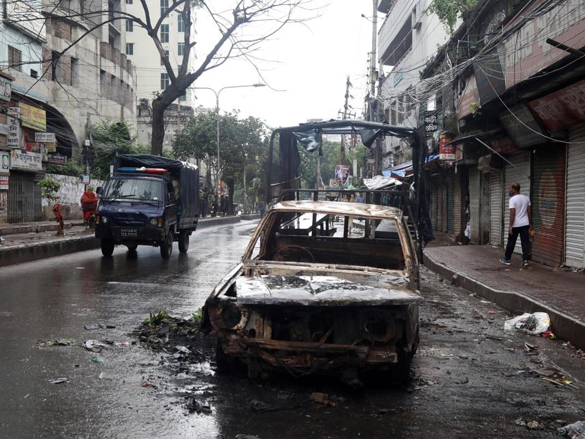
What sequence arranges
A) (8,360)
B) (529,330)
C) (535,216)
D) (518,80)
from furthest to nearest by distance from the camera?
(535,216) > (518,80) > (529,330) > (8,360)

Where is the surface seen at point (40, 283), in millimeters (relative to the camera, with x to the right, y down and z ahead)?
(-4322, 1098, 10035)

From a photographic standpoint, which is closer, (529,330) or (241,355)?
(241,355)

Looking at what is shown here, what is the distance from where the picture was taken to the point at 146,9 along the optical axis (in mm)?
22227

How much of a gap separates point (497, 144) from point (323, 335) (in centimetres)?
1476

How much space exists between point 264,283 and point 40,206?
2717 centimetres

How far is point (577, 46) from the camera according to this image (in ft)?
33.3

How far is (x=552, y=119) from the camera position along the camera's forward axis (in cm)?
1292

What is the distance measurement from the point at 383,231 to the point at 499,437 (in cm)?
377

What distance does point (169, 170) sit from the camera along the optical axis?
16.8 m

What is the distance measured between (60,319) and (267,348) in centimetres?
358

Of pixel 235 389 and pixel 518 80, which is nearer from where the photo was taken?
pixel 235 389

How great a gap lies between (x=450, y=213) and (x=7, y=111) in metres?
19.1

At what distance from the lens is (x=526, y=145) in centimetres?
1492

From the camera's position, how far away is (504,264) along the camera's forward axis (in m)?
13.7

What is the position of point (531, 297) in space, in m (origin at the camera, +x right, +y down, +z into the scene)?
(3.54, 1.15, 8.75)

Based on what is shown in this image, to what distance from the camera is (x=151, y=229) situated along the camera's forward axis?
14154 millimetres

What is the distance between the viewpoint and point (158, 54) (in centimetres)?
6804

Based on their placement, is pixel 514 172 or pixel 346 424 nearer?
pixel 346 424

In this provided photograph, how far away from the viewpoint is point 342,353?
4.32 meters

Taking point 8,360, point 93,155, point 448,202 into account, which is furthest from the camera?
point 93,155

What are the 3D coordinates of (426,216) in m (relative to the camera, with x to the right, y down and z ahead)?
(2.13, -0.05, 9.37)

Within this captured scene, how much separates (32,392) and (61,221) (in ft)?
52.8
